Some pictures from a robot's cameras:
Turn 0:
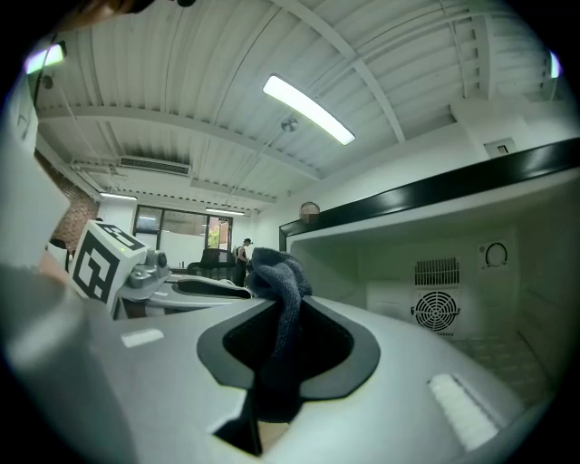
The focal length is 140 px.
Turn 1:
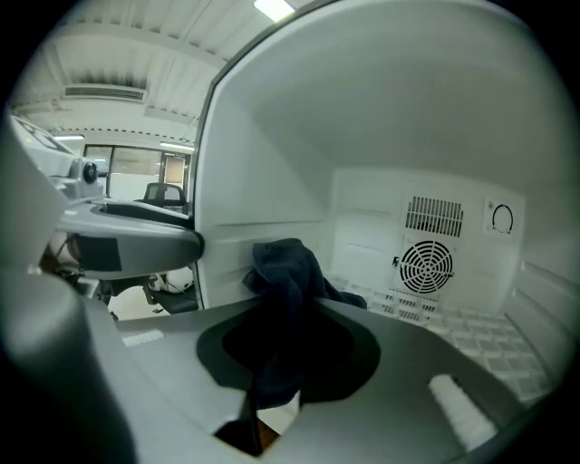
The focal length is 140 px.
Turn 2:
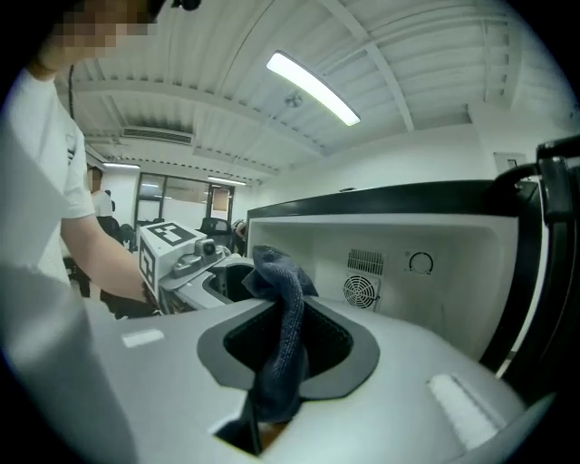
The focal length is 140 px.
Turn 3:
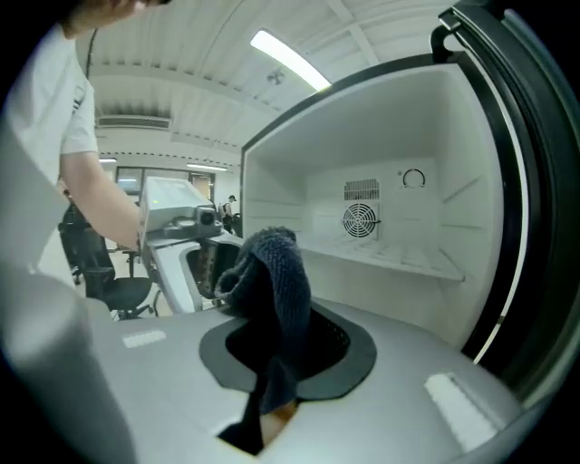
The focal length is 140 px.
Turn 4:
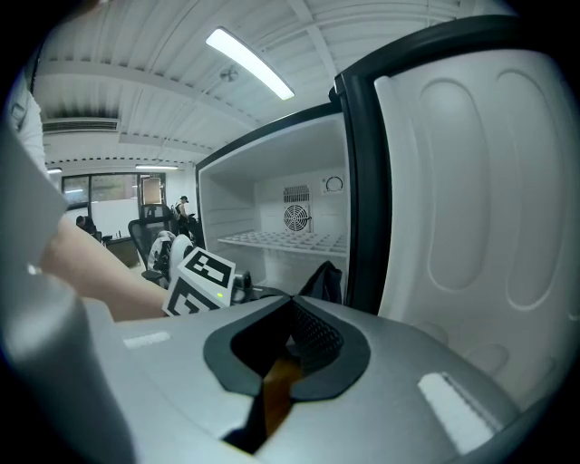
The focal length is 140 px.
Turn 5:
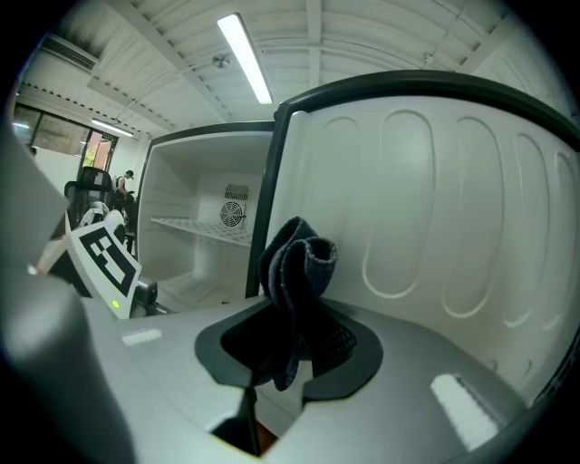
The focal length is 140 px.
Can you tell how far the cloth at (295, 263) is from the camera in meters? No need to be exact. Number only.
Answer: 0.1
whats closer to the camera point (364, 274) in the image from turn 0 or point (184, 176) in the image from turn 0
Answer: point (364, 274) in the image from turn 0
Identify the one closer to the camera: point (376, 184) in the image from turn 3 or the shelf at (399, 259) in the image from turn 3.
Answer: shelf at (399, 259) in the image from turn 3
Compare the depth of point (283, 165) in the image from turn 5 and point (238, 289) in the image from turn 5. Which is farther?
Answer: point (238, 289) in the image from turn 5
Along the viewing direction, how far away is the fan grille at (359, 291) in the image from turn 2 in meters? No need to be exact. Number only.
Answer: 0.3
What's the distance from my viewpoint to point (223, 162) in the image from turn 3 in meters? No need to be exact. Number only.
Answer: 4.0
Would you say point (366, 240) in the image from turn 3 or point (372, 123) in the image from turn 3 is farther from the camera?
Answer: point (366, 240) in the image from turn 3
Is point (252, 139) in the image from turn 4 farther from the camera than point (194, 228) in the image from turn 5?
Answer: no
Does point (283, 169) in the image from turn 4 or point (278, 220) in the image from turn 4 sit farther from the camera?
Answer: point (278, 220) in the image from turn 4
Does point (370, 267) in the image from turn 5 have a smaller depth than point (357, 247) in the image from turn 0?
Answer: yes
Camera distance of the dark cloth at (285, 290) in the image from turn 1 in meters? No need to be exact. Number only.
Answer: 0.1
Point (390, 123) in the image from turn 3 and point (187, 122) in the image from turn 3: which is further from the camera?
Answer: point (187, 122) in the image from turn 3
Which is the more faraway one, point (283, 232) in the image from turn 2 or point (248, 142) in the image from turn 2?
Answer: point (248, 142) in the image from turn 2
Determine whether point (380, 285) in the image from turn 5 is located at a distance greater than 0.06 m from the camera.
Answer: yes
